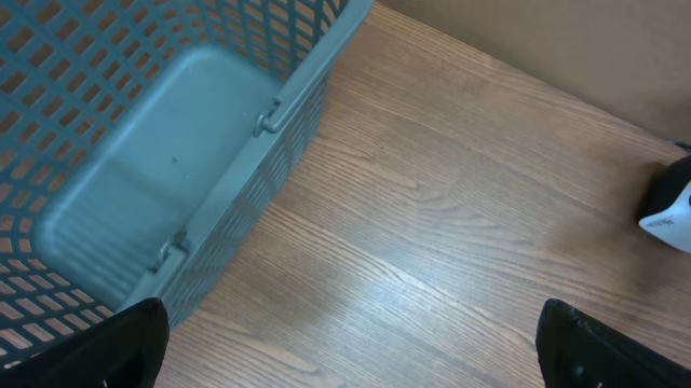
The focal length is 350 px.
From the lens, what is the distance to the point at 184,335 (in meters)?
0.451

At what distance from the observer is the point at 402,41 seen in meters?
0.566

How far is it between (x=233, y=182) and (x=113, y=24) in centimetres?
31.8

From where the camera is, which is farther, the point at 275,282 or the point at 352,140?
the point at 352,140

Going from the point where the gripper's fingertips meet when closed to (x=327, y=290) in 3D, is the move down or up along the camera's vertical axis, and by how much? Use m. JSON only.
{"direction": "down", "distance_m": 0.094}

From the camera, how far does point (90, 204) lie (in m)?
0.465

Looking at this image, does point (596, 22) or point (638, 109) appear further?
point (638, 109)

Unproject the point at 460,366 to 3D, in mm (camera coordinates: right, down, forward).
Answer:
(148, 226, 458)

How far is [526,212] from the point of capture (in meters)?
0.511

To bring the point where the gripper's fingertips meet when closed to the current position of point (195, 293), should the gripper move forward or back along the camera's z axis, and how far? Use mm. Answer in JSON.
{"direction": "forward", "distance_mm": 279}

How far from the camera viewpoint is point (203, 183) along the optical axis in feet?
1.583

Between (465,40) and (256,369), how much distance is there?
581 mm

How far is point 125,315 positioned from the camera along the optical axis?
0.262 feet

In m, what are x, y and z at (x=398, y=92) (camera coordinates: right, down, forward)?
(0.079, -0.161, 0.545)

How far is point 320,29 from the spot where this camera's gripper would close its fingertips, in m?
0.323

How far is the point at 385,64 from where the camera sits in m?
0.555

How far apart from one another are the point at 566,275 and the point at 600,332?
0.504m

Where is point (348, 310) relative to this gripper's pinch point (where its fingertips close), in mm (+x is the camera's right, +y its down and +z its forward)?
(1, 120, 372)

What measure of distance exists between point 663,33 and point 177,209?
2.147ft

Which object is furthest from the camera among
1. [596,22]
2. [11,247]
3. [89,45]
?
[596,22]

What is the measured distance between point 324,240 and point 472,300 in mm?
218

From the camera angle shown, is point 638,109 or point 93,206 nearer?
point 93,206

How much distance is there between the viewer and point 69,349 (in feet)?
0.214

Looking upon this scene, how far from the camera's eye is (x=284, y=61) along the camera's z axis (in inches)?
17.97

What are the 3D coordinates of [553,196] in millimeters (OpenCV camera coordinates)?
(306, 2, 519)

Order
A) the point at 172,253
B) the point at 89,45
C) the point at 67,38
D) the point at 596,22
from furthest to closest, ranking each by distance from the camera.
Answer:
1. the point at 596,22
2. the point at 89,45
3. the point at 67,38
4. the point at 172,253

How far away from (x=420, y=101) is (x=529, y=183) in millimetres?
205
